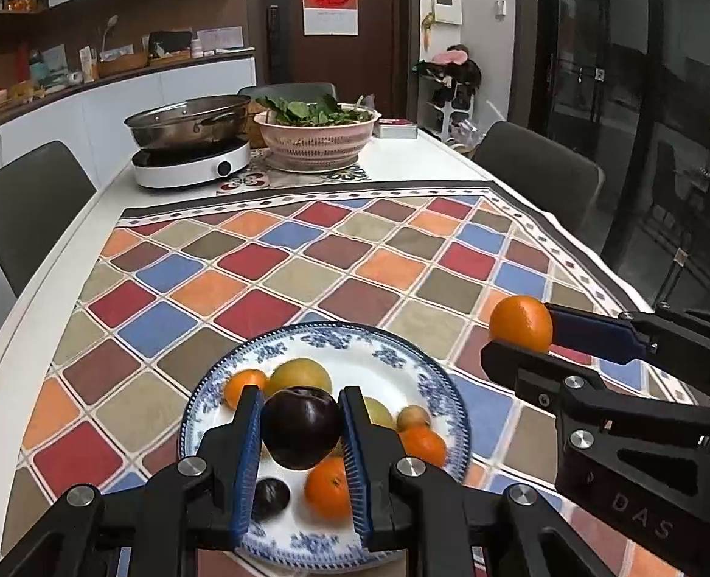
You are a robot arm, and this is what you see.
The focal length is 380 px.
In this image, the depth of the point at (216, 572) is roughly 17 cm.
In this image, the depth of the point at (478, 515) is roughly 6 cm.
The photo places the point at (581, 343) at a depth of 14 cm.
